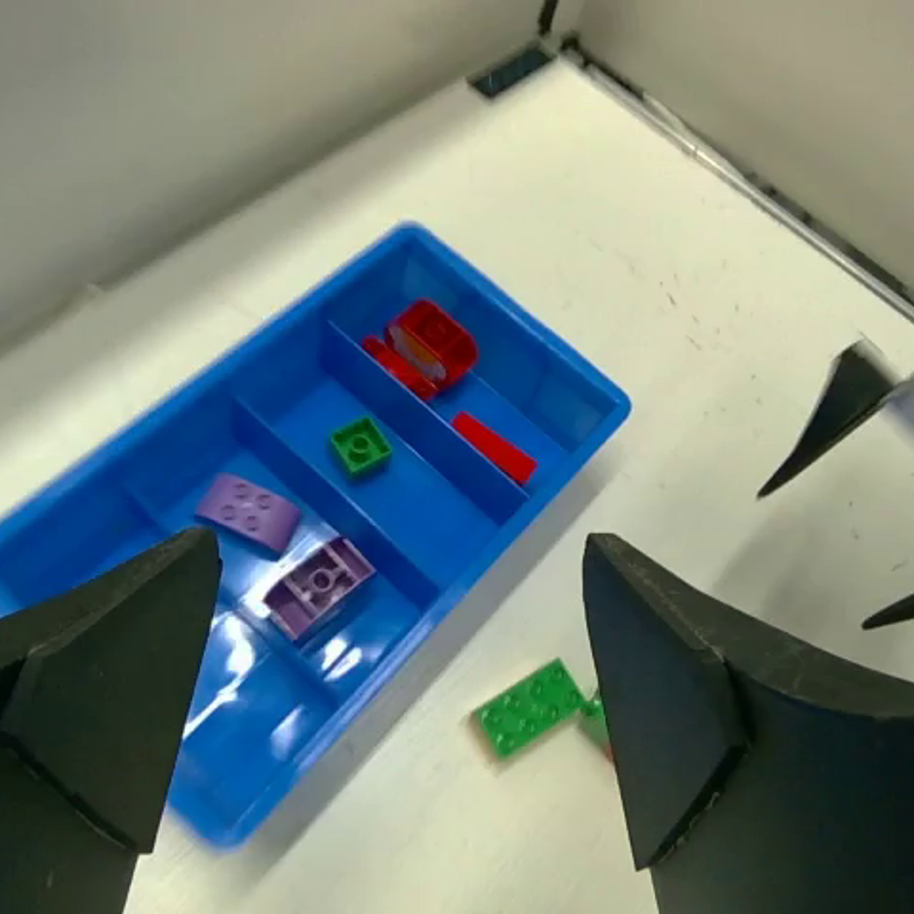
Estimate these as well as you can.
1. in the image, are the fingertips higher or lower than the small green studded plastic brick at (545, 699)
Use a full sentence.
In the image, the fingertips appear higher than the small green studded plastic brick at (545, 699).
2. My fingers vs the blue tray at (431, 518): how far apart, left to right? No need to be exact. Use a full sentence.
The lateral move that lines the hand up with the blue tray is 9 millimetres right.
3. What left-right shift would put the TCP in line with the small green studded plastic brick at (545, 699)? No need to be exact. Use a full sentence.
The off-center distance of the small green studded plastic brick at (545, 699) from the gripper centerline is 77 millimetres right.
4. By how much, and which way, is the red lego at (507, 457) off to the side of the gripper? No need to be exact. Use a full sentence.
Laterally, the red lego at (507, 457) lies away from the gripper tips by 59 millimetres right.
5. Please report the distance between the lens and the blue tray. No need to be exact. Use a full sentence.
The blue tray appears at a camera distance of 506 millimetres.
